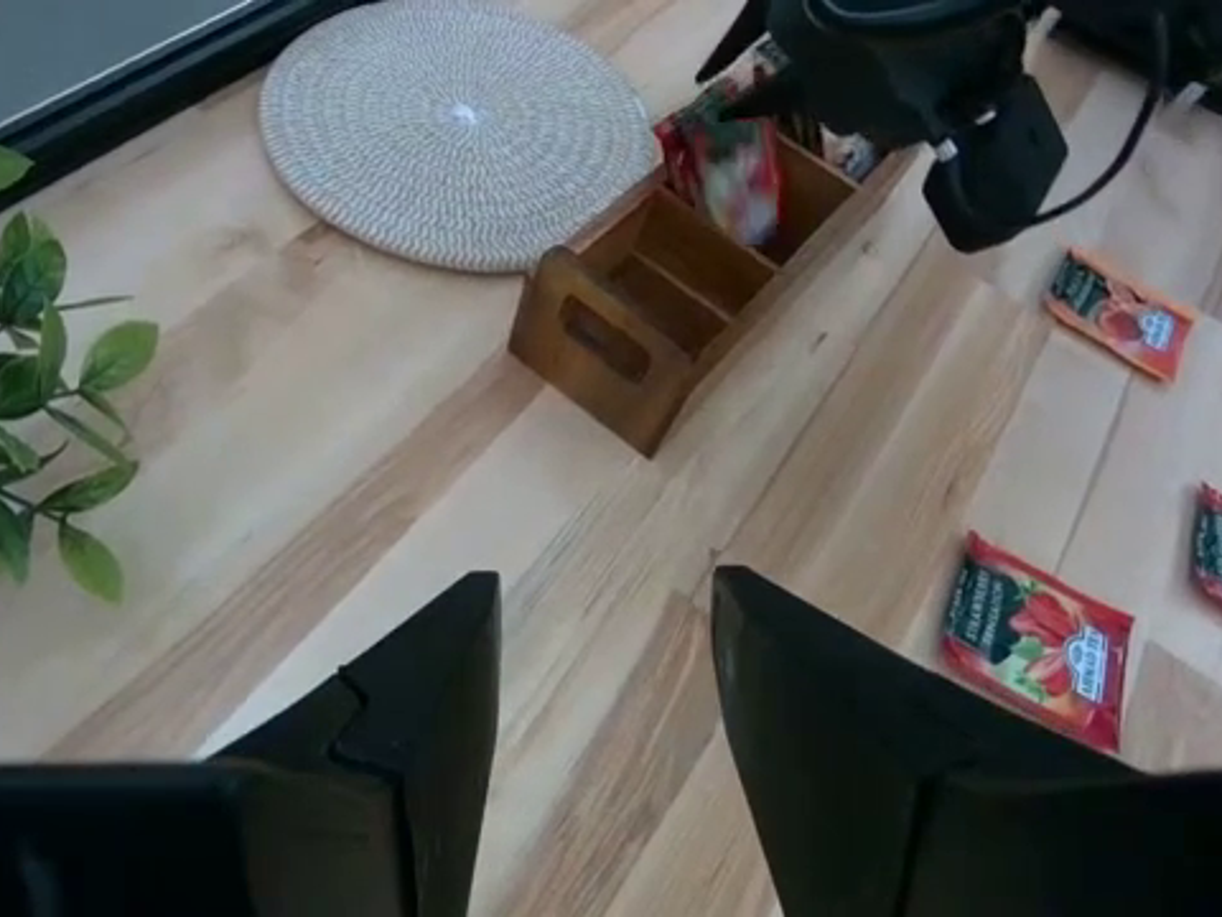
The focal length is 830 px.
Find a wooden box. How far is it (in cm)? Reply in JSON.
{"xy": [602, 345], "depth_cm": 31.7}
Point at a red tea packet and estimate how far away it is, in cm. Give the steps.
Pixel: (1037, 638)
Edge pixels: (952, 598), (1121, 688)
Apparent size = √((1121 − 952)² + (688 − 598)²) = 191 px
True size ≈ 7.3 cm
Distance from the camera = focal length × true size / apparent size = 830 × 7.3 / 191 = 31.7 cm
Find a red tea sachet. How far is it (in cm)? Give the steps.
Pixel: (1101, 304)
Edge pixels: (1055, 278), (1182, 350)
Apparent size = √((1182 − 1055)² + (350 − 278)²) = 146 px
True size ≈ 7.4 cm
Distance from the camera = focal length × true size / apparent size = 830 × 7.4 / 146 = 42.1 cm
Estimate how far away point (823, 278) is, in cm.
41.5
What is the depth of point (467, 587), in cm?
10.1
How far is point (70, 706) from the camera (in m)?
0.26
